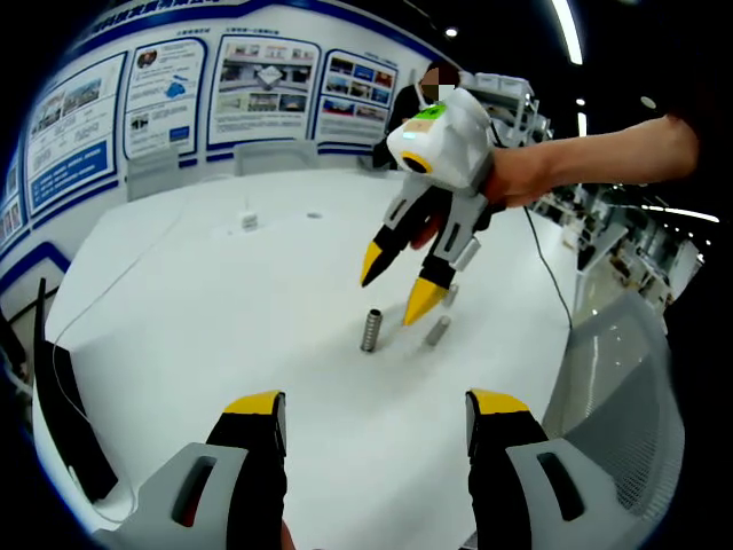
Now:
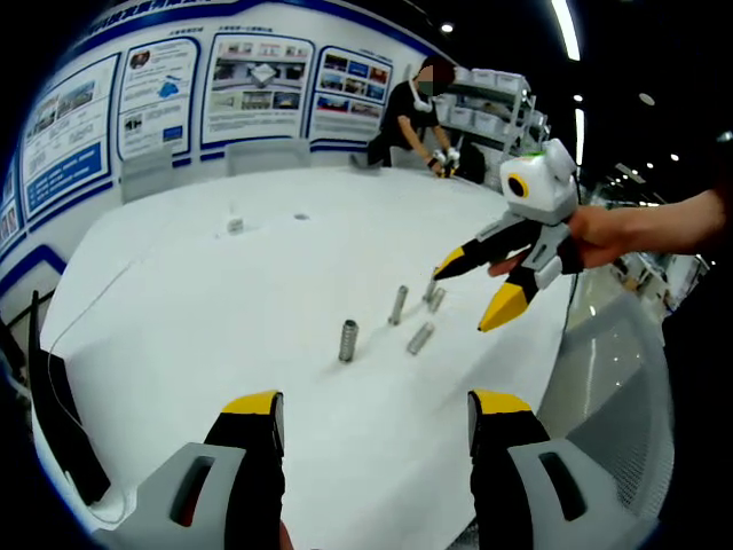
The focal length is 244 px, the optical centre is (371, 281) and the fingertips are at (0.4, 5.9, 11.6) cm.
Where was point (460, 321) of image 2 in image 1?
[473, 316]
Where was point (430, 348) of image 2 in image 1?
[447, 341]
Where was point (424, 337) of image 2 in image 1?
[440, 330]
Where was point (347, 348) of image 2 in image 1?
[370, 338]
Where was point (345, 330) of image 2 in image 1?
[369, 319]
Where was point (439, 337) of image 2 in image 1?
[454, 331]
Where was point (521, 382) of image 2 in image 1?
[532, 375]
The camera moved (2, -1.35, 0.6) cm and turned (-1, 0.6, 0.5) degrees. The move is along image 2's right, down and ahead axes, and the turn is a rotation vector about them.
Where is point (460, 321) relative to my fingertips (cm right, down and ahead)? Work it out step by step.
In image 1: (473, 316)
Lens distortion: too large to triangulate
Estimated depth ~ 34.5 cm
Right of the camera ~ 13.4 cm
Down from the camera ~ 6.1 cm
From the fingertips = (right, down, depth) - fingertips = (13.4, 6.1, 34.5) - (0.4, 5.9, 11.6) = (13.0, 0.2, 22.9) cm
Would closing now pinch that exact spot? no
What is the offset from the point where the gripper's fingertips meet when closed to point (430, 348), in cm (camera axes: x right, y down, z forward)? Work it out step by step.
In image 1: (447, 341)
Lens distortion: too large to triangulate
Estimated depth ~ 29.4 cm
Right of the camera ~ 7.5 cm
Down from the camera ~ 8.5 cm
From the fingertips = (right, down, depth) - fingertips = (7.5, 8.5, 29.4) - (0.4, 5.9, 11.6) = (7.1, 2.6, 17.8) cm
Would closing now pinch that exact spot? no
